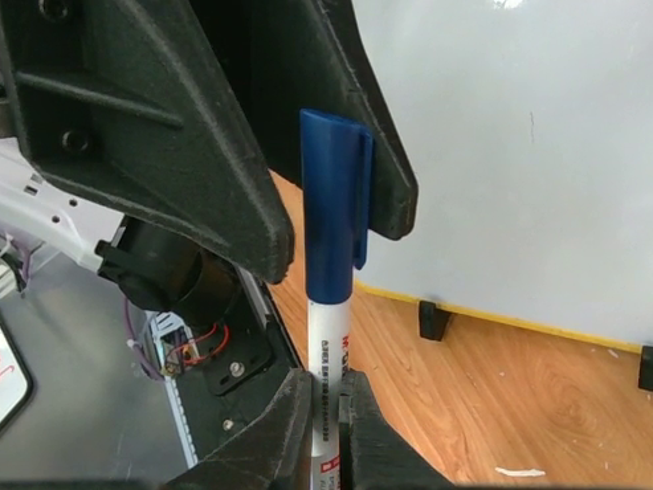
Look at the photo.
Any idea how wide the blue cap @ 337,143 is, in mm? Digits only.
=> 14
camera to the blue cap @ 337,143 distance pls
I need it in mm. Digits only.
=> 111
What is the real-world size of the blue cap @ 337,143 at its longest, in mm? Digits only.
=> 40
